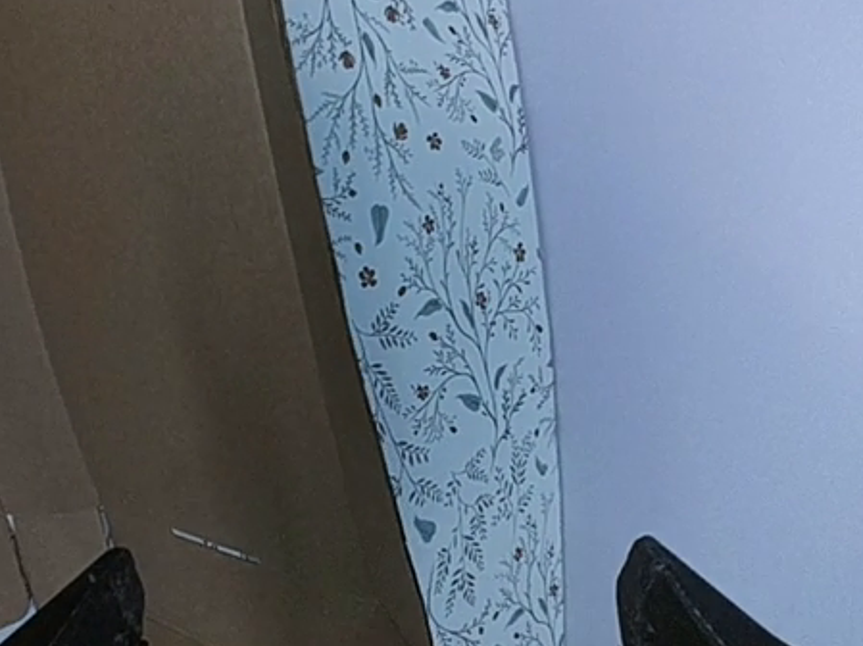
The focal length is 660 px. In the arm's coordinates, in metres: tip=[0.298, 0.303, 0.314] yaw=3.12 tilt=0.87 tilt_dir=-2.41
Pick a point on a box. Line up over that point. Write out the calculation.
Box: at (120, 270)
Spot straight below the gripper: (21, 398)
Error right in the picture ≈ 0.023 m
Error up in the picture ≈ 0.065 m
Picture right, in the arm's axes = (cos(yaw), sin(yaw)) = (cos(3.12), sin(3.12)) = (-1.000, 0.022)
Picture up, in the arm's axes = (-sin(yaw), cos(yaw)) = (-0.022, -1.000)
Move = error right * picture right + error up * picture up = 0.023 * (-1.000, 0.022) + 0.065 * (-0.022, -1.000) = (-0.024, -0.064) m
Goal = tip + move = (0.298, 0.303) + (-0.024, -0.064) = (0.274, 0.239) m
Length of the move = sqrt((-0.024)^2 + (-0.064)^2) = 0.068 m
Lined up before the move (within 0.02 m)? 0.068 >= 0.02, so no
